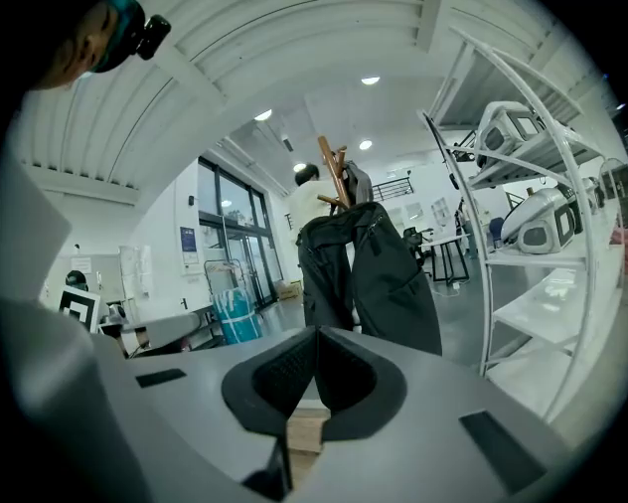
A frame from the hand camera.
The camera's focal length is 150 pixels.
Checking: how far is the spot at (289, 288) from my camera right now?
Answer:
~498.3 centimeters.
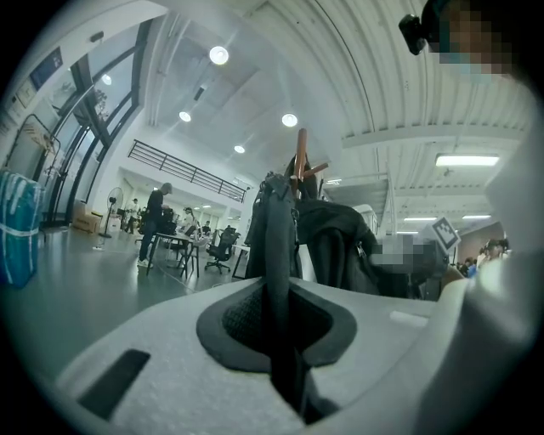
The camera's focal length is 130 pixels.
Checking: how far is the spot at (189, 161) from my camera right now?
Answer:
~458.3 centimeters.
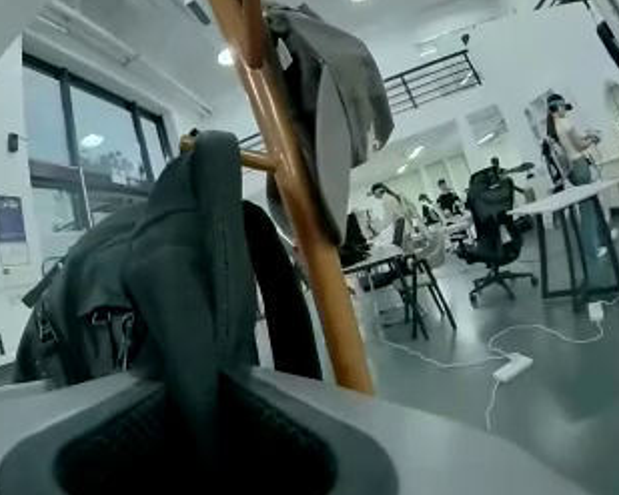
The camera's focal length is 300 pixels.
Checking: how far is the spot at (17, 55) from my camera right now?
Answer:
~188.5 centimeters.
